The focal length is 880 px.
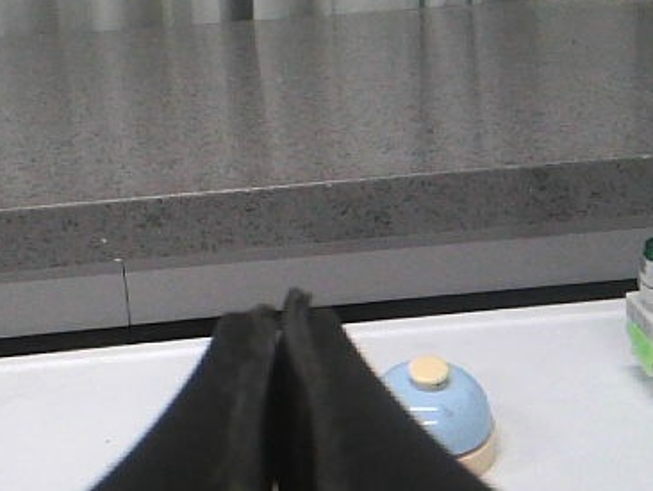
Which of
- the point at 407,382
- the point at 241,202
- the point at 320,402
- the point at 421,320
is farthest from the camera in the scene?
the point at 421,320

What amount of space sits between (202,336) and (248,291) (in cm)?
4.2

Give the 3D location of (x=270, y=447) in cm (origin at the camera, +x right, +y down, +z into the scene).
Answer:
(-0.6, 2.2, 10.0)

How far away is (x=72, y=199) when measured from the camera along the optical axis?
49.9 cm

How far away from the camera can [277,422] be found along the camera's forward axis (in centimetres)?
10.6

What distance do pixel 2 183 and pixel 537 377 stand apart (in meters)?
0.33

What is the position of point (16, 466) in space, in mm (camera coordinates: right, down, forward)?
(-150, 106, 430)

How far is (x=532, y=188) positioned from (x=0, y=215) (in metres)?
0.31

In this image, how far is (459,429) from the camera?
417 mm

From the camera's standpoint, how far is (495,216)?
533 mm

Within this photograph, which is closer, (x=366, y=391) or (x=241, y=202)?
(x=366, y=391)

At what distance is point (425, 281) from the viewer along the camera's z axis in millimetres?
555

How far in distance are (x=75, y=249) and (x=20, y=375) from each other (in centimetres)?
7.9

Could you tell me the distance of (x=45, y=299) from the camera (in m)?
0.52

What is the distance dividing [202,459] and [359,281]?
472 millimetres

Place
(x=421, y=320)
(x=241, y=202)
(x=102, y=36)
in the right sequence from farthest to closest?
(x=102, y=36) → (x=421, y=320) → (x=241, y=202)

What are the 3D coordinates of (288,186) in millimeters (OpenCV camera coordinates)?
(-22, -34, 506)

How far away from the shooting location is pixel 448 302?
56.5 cm

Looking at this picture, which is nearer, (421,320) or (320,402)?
(320,402)

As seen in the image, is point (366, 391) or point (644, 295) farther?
point (644, 295)

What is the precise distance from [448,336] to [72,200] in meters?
0.23

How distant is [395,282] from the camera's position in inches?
21.77

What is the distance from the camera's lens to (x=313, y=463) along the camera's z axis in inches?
3.21
